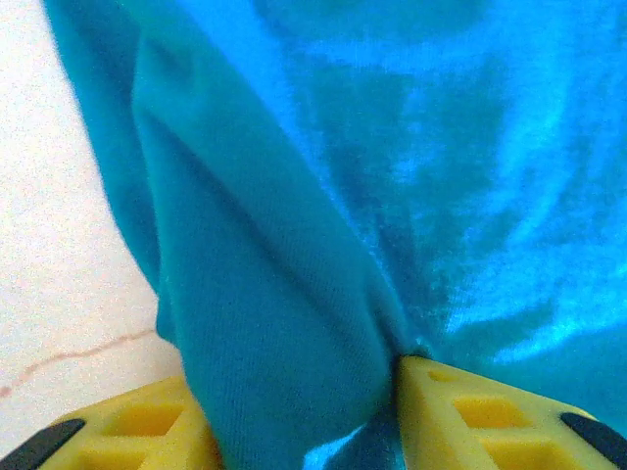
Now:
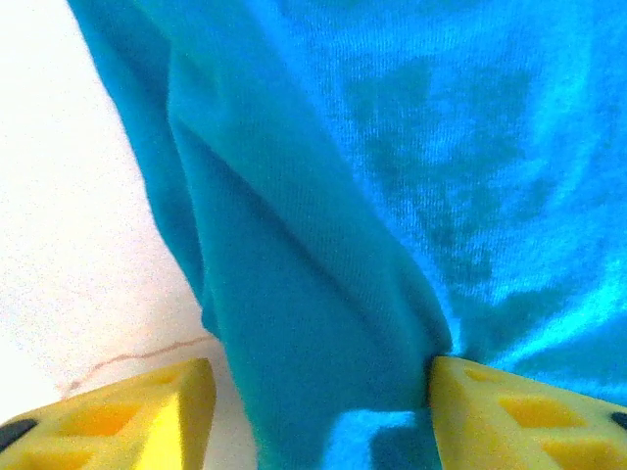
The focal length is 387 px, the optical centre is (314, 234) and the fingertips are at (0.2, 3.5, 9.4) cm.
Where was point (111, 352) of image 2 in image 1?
[47, 351]
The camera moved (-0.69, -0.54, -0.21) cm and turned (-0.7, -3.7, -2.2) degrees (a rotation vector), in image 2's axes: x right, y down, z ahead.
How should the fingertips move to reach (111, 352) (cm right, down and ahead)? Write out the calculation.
In image 1: (47, 351)
Lens distortion: small
Without the rotation = (47, 351) rotated by (0.7, 3.7, 2.2) degrees = (79, 332)
Shift in x = 79 − 111 = -32 px
Pixels from centre = 79 − 314 = -235 px
Depth = (focal length × move right − pixels from centre × move ahead) ÷ shift = (387 × (-0.69) − (-235) × (-0.21)) ÷ (-32) = (-267.03 − 49.35) ÷ (-32) = -316.38 ÷ (-32) = 9.9 cm
Right of the camera = (x − centre x) × depth ÷ focal length = (111 − 314) × 9.9 ÷ 387 = -5.2 cm
Down from the camera = (y − centre y) × depth ÷ focal length = (352 − 234) × 9.9 ÷ 387 = 3.0 cm
Offset = (right, down, depth) − fingertips = (-5.2, 3.0, 9.9) − (0.2, 3.5, 9.4) = (-5.4, -0.5, 0.5) cm
Would closing now pinch that exact spot? no
